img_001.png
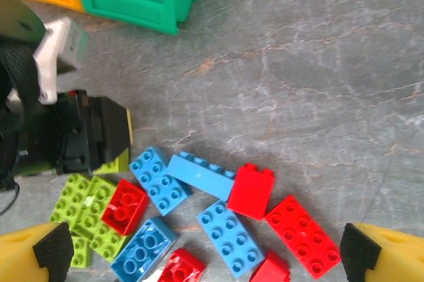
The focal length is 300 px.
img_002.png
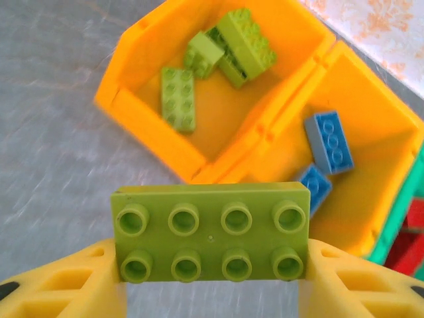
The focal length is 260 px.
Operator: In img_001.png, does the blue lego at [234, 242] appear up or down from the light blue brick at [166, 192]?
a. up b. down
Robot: b.
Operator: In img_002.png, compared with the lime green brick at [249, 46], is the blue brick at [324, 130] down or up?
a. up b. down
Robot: b.
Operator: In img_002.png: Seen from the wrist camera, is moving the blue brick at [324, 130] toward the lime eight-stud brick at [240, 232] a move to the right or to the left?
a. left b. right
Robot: a.
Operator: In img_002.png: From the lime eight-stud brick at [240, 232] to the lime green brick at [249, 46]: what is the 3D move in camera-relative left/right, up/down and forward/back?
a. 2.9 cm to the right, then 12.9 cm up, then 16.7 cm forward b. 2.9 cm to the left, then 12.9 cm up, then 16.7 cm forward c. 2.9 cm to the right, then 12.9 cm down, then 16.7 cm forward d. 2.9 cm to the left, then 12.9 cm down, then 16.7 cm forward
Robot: a.
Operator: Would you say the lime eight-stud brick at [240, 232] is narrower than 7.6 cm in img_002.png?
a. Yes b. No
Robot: a.
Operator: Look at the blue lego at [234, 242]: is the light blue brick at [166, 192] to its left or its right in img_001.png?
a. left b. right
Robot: a.
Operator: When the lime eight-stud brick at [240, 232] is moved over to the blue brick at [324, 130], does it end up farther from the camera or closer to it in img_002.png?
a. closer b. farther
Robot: b.
